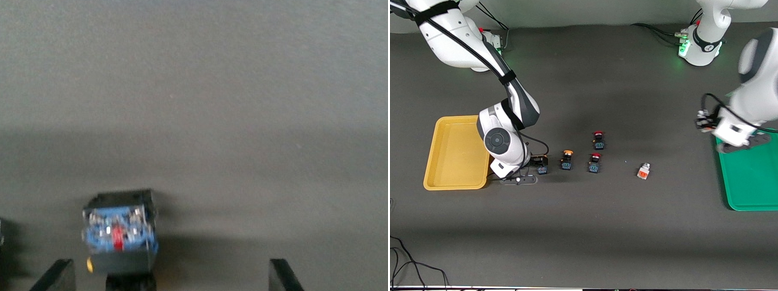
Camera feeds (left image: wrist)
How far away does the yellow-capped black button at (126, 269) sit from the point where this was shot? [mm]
approx. 181 mm
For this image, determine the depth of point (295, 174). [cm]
approx. 19.7 cm
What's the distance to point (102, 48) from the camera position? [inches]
approx. 7.2 in
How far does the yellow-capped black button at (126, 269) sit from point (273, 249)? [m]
approx. 0.091 m
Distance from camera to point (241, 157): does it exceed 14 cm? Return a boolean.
true
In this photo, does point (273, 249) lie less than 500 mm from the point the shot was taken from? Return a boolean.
true
